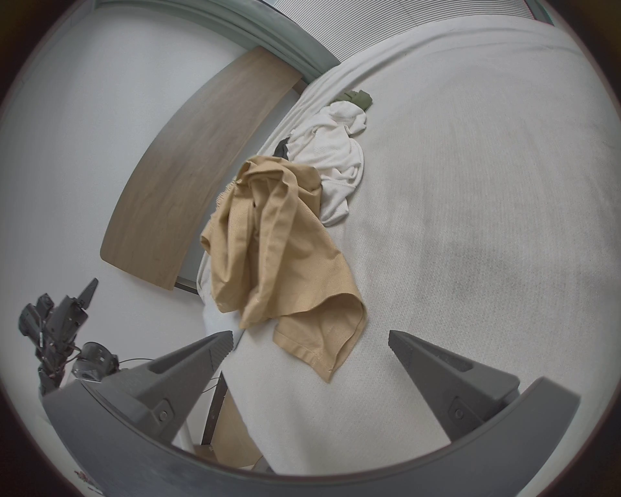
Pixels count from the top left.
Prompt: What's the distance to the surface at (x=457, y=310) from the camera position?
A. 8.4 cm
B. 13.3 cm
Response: A

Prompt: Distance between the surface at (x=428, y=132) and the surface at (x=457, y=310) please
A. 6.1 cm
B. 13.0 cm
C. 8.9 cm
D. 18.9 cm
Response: D

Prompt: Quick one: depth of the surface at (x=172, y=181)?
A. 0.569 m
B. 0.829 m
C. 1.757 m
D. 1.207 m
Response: A

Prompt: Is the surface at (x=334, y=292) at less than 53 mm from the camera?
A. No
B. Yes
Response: A

